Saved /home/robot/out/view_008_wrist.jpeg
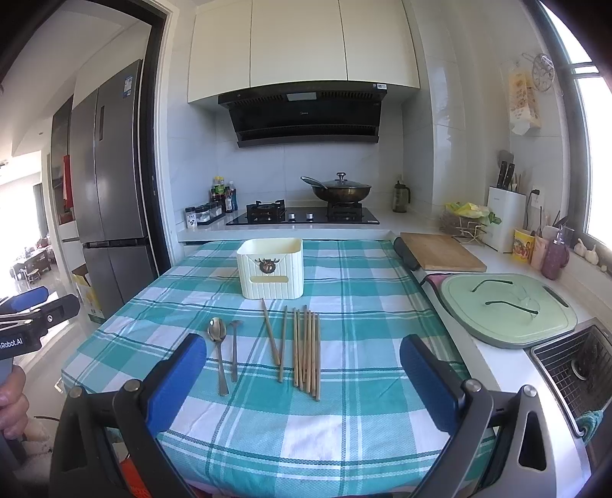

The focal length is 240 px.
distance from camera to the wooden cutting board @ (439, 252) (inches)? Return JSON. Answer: {"result_in": 24.8}
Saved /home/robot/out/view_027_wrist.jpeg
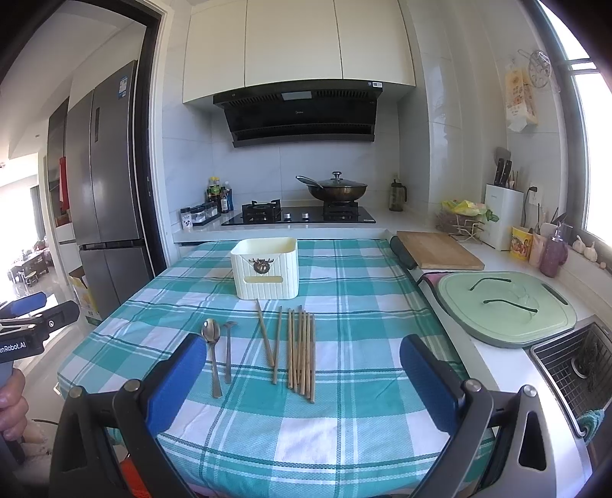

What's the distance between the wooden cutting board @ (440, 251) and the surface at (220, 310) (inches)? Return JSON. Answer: {"result_in": 25.3}
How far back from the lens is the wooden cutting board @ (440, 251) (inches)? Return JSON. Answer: {"result_in": 24.6}
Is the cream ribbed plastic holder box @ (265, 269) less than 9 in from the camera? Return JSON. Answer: {"result": false}
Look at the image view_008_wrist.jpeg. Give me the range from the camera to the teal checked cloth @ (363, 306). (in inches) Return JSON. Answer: {"result_in": 21.5}
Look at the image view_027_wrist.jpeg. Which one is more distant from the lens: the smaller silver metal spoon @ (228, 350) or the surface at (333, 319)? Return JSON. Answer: {"result": "surface at (333, 319)"}
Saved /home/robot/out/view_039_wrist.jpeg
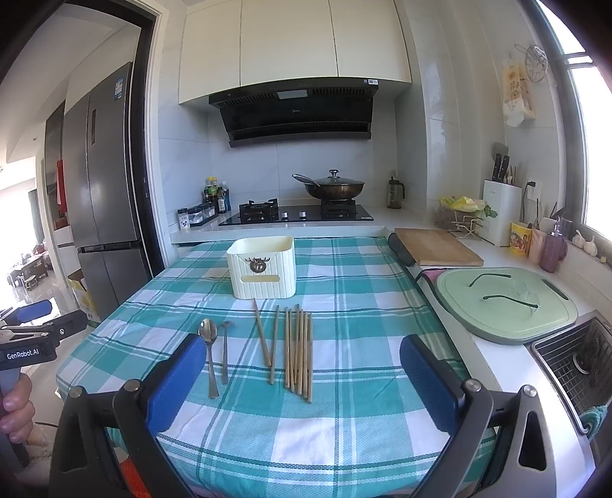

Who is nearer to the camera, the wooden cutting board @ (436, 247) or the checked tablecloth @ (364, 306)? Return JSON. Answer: {"result": "checked tablecloth"}
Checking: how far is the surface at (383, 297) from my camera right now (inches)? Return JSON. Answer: {"result_in": 21.6}
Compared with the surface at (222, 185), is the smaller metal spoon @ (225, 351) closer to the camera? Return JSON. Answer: {"result": true}
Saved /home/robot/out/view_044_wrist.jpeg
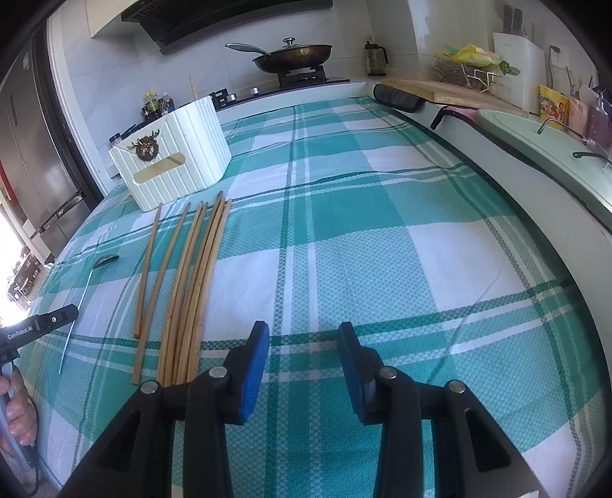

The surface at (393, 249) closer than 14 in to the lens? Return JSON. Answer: {"result": true}
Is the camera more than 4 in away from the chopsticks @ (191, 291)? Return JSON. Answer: {"result": true}
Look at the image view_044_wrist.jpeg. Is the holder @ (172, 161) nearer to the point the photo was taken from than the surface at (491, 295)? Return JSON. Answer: {"result": false}
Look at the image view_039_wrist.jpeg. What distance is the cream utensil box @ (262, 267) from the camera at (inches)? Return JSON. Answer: {"result_in": 21.4}
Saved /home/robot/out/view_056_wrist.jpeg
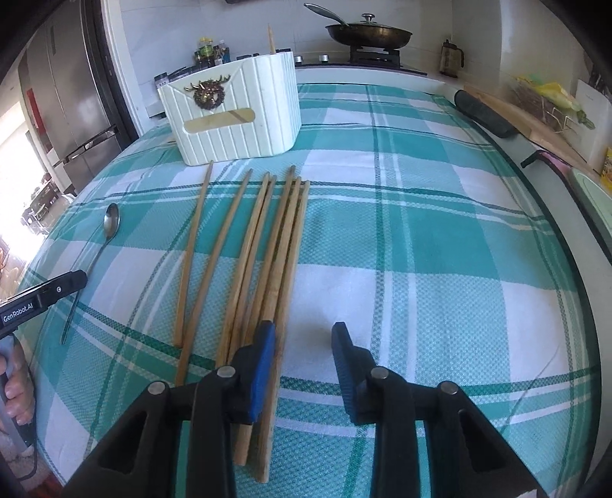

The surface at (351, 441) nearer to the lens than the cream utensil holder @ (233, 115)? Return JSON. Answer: {"result": true}
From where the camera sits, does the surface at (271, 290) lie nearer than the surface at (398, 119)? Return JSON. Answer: {"result": true}
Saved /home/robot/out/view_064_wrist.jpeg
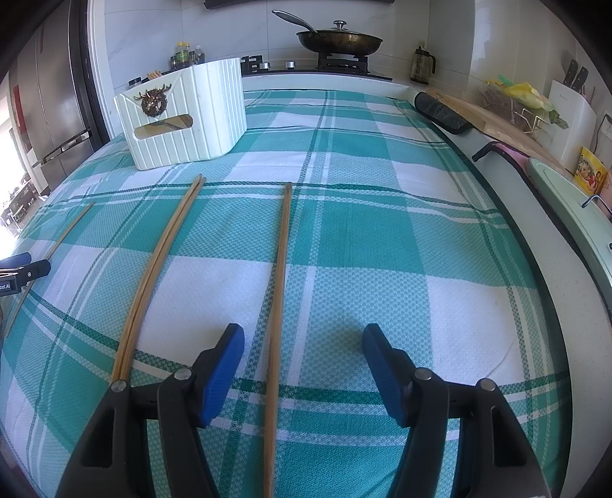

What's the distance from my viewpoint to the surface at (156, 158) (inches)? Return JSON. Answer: {"result_in": 9.7}
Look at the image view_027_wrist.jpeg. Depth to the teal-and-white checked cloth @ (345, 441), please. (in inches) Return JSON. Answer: {"result_in": 9.4}
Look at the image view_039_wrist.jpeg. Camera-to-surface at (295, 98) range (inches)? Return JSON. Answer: {"result_in": 41.9}
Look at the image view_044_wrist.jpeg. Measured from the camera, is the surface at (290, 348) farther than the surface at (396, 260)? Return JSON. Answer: {"result": false}
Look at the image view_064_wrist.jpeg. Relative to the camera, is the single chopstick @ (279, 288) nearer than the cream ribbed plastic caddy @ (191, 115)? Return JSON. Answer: {"result": true}
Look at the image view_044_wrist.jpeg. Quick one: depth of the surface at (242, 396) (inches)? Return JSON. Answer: {"result_in": 2.6}
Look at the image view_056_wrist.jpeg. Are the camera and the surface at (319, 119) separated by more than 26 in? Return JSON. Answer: {"result": false}
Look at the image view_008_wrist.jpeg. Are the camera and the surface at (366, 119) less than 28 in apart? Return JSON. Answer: {"result": false}
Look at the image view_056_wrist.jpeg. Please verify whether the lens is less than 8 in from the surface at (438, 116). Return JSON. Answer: {"result": false}
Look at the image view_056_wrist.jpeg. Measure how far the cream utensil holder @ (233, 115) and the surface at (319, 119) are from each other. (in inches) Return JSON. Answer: {"result_in": 6.6}
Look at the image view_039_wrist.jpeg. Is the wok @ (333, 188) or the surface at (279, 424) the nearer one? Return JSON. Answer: {"result": "surface at (279, 424)"}
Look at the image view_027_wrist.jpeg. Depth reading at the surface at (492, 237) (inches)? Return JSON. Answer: {"result_in": 27.3}
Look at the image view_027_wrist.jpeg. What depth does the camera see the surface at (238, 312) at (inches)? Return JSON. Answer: {"result_in": 21.0}
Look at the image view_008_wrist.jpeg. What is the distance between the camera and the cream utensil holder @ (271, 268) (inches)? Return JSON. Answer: {"result_in": 21.9}
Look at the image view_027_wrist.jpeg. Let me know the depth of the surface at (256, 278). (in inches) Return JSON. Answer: {"result_in": 22.1}
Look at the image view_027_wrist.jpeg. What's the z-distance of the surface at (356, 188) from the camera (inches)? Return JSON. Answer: {"result_in": 43.1}
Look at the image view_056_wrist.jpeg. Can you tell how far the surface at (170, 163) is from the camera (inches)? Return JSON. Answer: {"result_in": 11.7}
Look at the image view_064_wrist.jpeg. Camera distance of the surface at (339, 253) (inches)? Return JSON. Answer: {"result_in": 6.1}
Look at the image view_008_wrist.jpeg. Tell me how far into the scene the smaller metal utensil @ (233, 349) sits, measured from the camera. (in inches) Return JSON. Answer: {"result_in": 16.3}
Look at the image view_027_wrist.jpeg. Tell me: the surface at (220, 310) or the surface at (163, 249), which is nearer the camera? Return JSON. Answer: {"result": "surface at (220, 310)"}
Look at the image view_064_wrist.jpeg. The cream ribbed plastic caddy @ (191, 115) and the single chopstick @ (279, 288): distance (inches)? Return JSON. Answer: {"result_in": 8.8}
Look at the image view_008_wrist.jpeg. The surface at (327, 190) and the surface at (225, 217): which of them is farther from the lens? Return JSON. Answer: {"result": "surface at (225, 217)"}
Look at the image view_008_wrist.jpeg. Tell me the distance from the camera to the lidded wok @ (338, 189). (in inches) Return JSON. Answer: {"result_in": 42.5}
